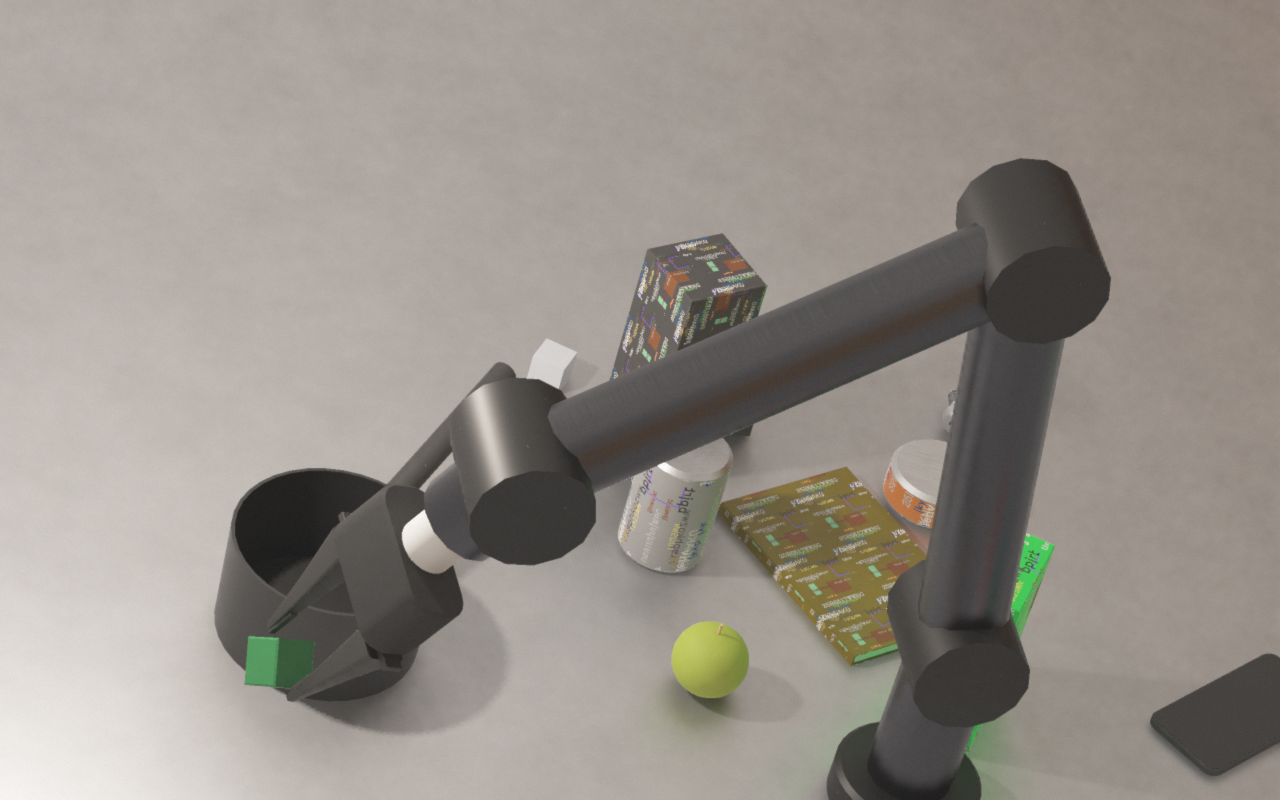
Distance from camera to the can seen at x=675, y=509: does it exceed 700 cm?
No
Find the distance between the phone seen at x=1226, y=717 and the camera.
394 cm
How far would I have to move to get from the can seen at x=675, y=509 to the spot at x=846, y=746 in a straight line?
26 cm
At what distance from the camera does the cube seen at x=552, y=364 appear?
406 cm
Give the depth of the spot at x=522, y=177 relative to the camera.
430 cm
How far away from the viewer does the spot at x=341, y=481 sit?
380 cm
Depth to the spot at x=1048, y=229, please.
336 cm
